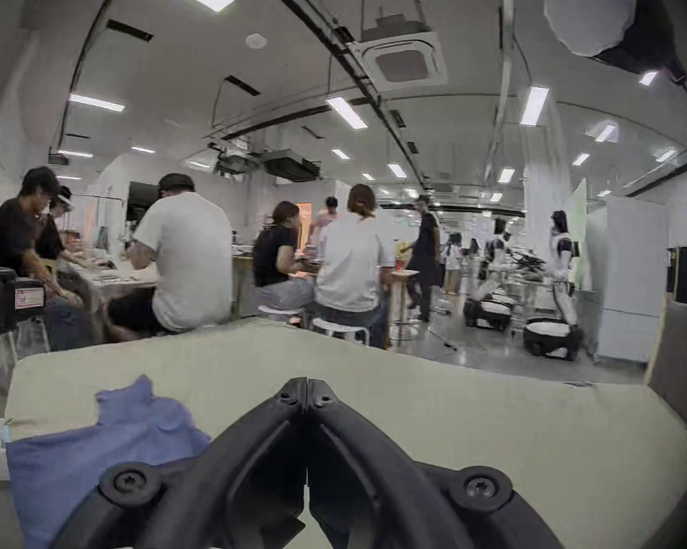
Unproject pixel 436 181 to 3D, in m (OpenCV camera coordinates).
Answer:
(3.236, -3.151, 7.963)

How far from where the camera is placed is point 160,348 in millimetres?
699

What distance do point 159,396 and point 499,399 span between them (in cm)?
93.3

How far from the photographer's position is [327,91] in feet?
14.241

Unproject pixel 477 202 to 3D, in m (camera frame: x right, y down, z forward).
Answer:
(4.494, -2.329, 7.458)

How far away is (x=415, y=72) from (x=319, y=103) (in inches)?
113.60

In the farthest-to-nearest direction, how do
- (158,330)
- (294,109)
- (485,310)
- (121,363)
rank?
(294,109) > (485,310) > (158,330) > (121,363)

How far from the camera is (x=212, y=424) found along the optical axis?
1.393ft

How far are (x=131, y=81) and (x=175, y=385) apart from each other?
6472 millimetres

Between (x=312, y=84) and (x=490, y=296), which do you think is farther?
(x=312, y=84)

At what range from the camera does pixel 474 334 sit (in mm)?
2916

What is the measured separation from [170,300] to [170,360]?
424mm

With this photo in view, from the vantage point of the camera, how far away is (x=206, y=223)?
106.6 centimetres

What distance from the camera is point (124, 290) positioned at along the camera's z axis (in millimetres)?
1167

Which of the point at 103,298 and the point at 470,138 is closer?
the point at 103,298

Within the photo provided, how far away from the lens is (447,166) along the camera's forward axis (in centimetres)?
768.5

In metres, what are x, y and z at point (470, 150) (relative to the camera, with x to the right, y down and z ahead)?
(3.980, -3.702, 6.574)

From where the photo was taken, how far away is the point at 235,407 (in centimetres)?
50.5

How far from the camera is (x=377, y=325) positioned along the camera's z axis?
5.734 feet

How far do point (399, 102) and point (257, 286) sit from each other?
6159mm

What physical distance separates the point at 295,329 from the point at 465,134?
24.243 feet

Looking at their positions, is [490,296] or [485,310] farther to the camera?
[490,296]

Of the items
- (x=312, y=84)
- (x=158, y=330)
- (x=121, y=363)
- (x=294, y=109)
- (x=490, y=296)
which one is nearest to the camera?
(x=121, y=363)
